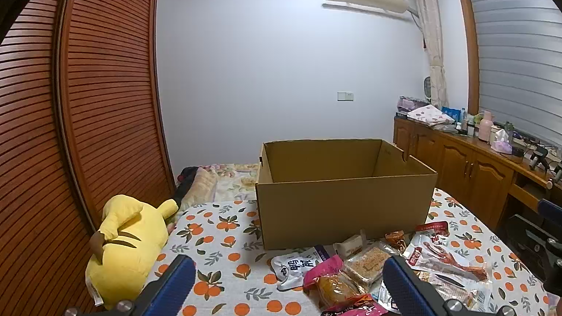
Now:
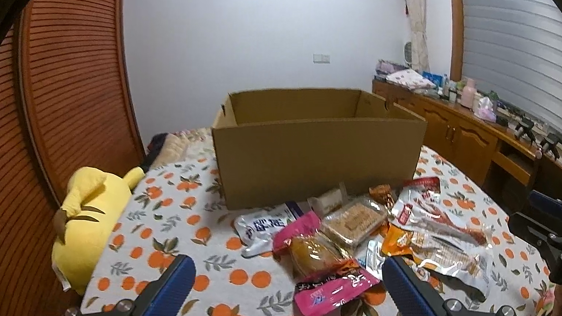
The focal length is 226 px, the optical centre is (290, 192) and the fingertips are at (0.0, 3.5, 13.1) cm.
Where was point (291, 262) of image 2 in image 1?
[318, 296]
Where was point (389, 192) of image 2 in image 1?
[402, 237]
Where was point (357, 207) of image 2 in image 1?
[374, 251]
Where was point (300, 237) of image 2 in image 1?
[327, 276]
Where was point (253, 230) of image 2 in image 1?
[287, 269]
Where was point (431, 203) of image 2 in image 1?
[439, 246]
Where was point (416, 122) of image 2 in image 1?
[428, 175]
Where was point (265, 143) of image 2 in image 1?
[300, 197]
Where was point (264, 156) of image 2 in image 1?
[298, 208]
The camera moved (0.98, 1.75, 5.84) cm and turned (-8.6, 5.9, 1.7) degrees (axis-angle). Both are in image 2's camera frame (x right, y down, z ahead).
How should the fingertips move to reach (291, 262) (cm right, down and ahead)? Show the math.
In image 1: (318, 296)
Lens distortion: small
With the camera's turn undone = (318, 296) rotated by (8.6, -5.9, -1.7) degrees = (296, 256)
Shift in y = 256 - 262 = -6 px, too small to triangulate
Depth ≈ 23.7 cm
Right of the camera ≈ 0.1 cm
Down from the camera ≈ 7.7 cm
From the fingertips = (right, down, depth) - fingertips = (0.1, 7.7, 23.7) - (0.0, 3.5, 13.1) = (0.1, 4.2, 10.6) cm
Is that point where the fingertips would close? no
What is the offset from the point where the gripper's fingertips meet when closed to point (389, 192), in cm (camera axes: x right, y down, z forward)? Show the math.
In image 1: (402, 237)
Lens distortion: too large to triangulate
Depth ≈ 30.9 cm
Right of the camera ≈ 14.6 cm
Down from the camera ≈ 0.0 cm
From the fingertips = (right, down, depth) - fingertips = (14.6, 0.0, 30.9) - (0.0, 3.5, 13.1) = (14.6, -3.5, 17.8) cm
Is that point where the fingertips would close? no
